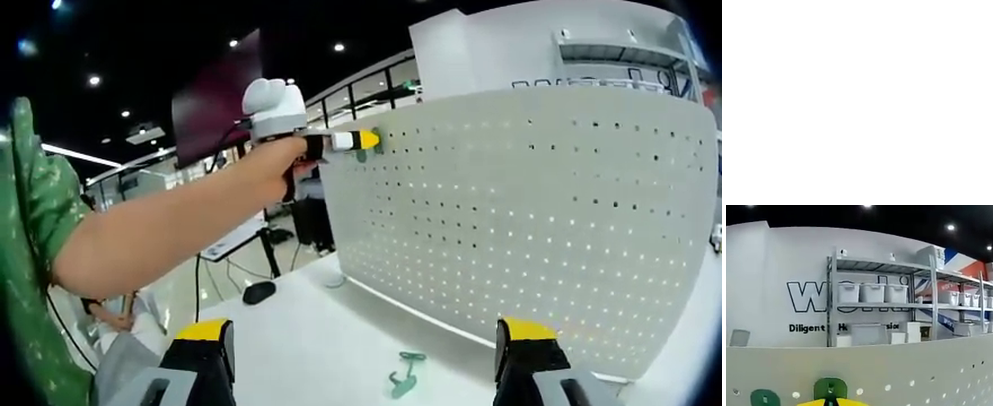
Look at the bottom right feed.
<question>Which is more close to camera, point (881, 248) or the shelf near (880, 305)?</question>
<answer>The shelf near (880, 305), by the look of it.</answer>
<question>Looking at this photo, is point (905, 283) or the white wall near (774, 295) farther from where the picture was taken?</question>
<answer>Point (905, 283) is farther.</answer>
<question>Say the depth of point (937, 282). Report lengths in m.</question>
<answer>3.22 meters from the camera.</answer>
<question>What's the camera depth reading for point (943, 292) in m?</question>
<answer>Depth: 2.77 meters.</answer>
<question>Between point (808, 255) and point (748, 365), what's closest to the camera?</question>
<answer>The closer one is point (748, 365).</answer>
